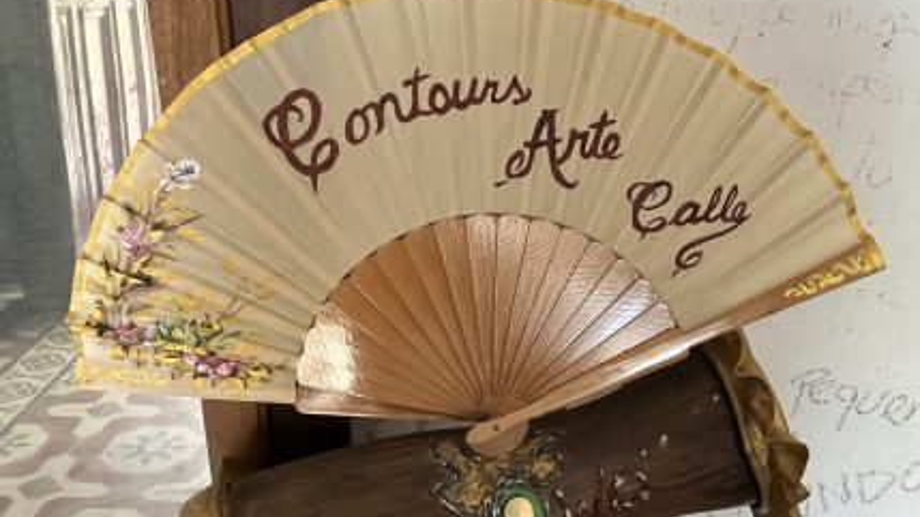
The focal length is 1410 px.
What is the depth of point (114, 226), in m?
0.699
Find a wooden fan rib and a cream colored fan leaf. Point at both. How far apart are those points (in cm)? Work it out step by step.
Wooden fan rib: at (483, 297), depth: about 75.0 cm
Cream colored fan leaf: at (455, 213), depth: about 73.0 cm
Difference across the image: about 4.5 cm
Depth difference = 75.0 - 73.0 = 2.0 cm
Distance = sqrt(difference across the image^2 + depth difference^2) = sqrt(4.5^2 + 2.0^2) = 4.9 cm
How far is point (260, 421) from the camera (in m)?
0.847
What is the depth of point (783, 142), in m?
0.714
